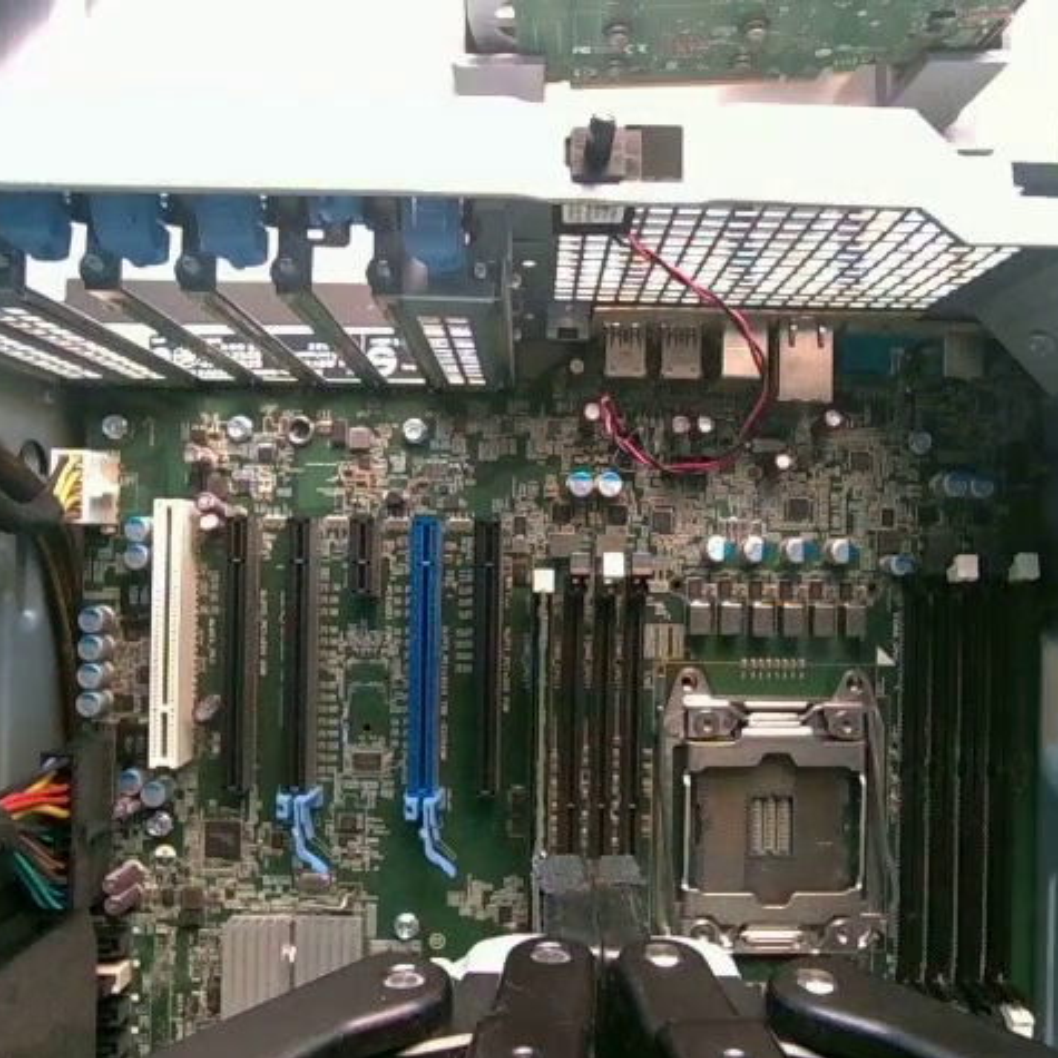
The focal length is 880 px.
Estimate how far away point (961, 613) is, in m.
0.295
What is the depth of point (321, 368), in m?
0.267
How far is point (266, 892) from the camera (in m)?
0.292
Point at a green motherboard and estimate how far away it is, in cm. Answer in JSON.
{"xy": [462, 551], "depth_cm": 29.5}
